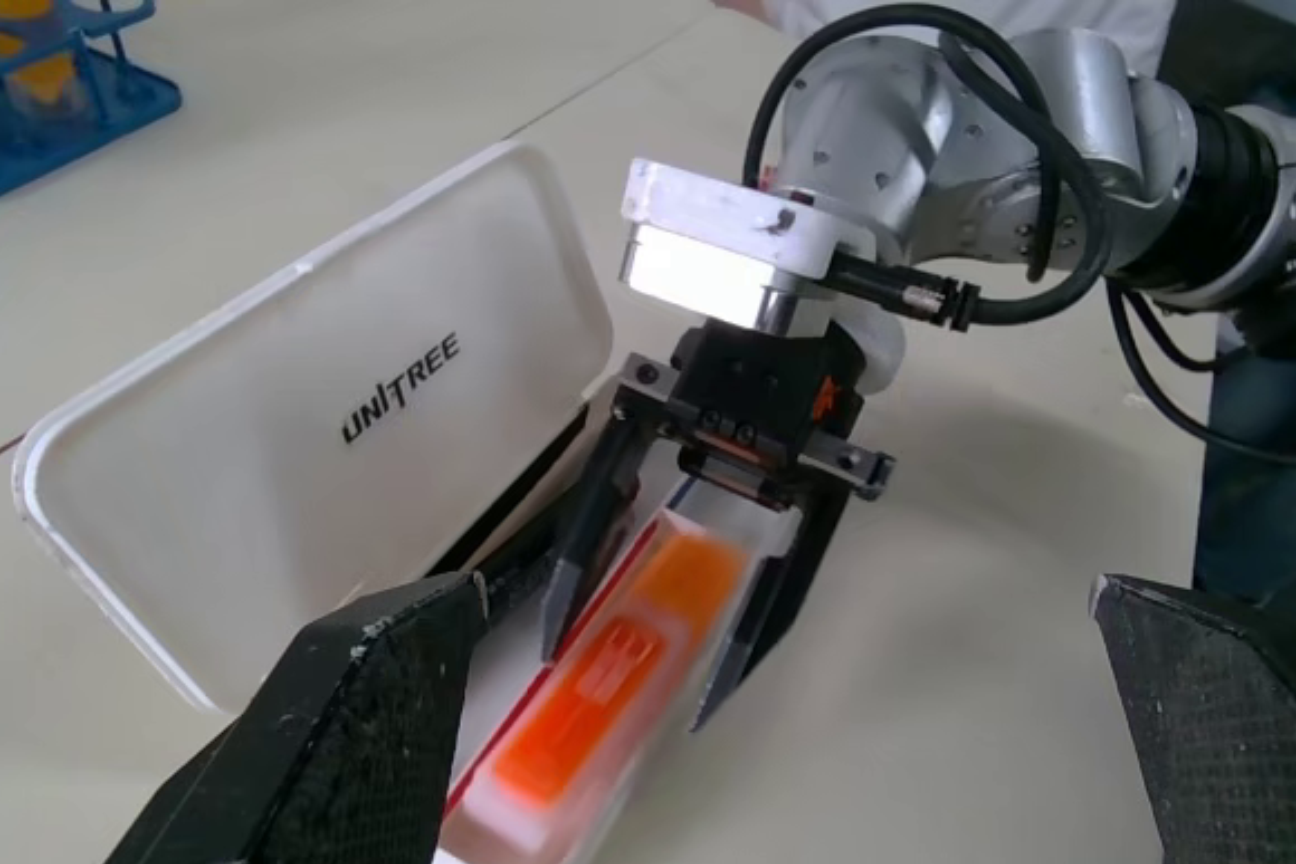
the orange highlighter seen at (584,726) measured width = 1.3 inches
